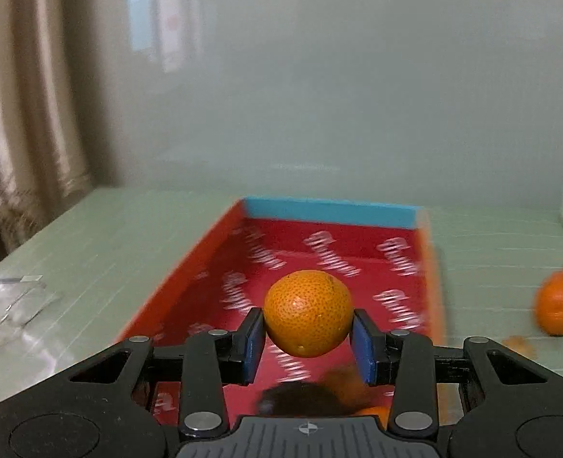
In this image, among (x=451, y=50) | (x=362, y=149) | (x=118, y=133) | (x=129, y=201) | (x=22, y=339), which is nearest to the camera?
(x=22, y=339)

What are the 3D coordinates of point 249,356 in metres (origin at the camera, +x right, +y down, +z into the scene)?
(-0.011, 0.040, 0.108)

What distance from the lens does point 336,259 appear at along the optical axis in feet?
1.08

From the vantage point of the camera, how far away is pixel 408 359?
0.278 ft

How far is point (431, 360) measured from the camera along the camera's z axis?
82mm

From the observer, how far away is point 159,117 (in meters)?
0.53

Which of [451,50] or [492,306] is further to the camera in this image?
[451,50]

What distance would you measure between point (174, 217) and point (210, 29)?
10.57 inches

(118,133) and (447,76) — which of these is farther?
(118,133)

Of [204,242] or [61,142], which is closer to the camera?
[204,242]

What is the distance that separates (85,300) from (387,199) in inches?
15.36

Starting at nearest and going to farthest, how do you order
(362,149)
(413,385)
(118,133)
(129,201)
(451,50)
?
(413,385)
(451,50)
(362,149)
(129,201)
(118,133)

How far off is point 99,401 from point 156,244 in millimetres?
335

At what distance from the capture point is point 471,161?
0.42 metres

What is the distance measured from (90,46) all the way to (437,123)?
57.6cm

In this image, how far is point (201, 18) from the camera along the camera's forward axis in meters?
0.44

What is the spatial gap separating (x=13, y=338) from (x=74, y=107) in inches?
19.12

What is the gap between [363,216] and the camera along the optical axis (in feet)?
1.02

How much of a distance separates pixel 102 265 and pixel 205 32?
13.41 inches

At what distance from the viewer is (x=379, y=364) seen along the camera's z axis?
0.321ft

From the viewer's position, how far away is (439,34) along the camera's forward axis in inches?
14.25

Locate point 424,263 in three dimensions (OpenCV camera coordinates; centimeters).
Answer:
(9.7, 2.4, 23.3)

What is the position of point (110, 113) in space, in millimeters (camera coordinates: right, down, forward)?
(-301, -200, 559)
